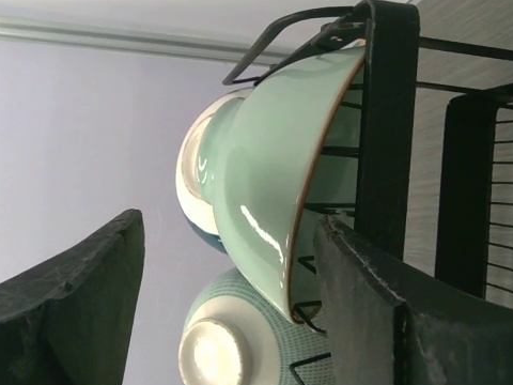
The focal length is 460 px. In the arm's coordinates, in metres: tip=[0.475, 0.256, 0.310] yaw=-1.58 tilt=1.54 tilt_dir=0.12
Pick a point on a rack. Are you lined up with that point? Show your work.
Rack: at (502, 230)
Going straight down, the gripper lands at: (282, 228)
Gap right in the image ≈ -0.188 m, ignoring height (the point only appears right of the landing spot because of the viewpoint)
Gap up in the image ≈ 0.109 m
Image right, in the arm's axes = (cos(yaw), sin(yaw)) = (cos(-1.58), sin(-1.58)) = (-0.009, -1.000)
Image up, in the arm's axes = (-sin(yaw), cos(yaw)) = (1.000, -0.009)
Move = gap right × image right + gap up × image up = -0.188 × (-0.009, -1.000) + 0.109 × (1.000, -0.009) = (0.111, 0.187) m
Goal = tip + move = (0.475, 0.256) + (0.111, 0.187) = (0.586, 0.443) m
Length of the move = √(0.111² + 0.187²) = 0.217 m
Lined up (within 0.02 m)? 0.217 ≥ 0.02, so no
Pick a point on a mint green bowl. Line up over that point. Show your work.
Mint green bowl: at (289, 121)
Going straight down, the gripper lands at: (282, 228)
Gap right in the image ≈ 0.013 m
Gap up in the image ≈ 0.035 m
Image right, in the arm's axes = (cos(yaw), sin(yaw)) = (cos(-1.58), sin(-1.58)) = (-0.009, -1.000)
Image up, in the arm's axes = (-sin(yaw), cos(yaw)) = (1.000, -0.009)
Move = gap right × image right + gap up × image up = 0.013 × (-0.009, -1.000) + 0.035 × (1.000, -0.009) = (0.035, -0.013) m
Goal = tip + move = (0.475, 0.256) + (0.035, -0.013) = (0.510, 0.243) m
Length of the move = √(0.035² + (-0.013)²) = 0.037 m
Lined up to begin with (within 0.02 m)? 0.037 ≥ 0.02, so no
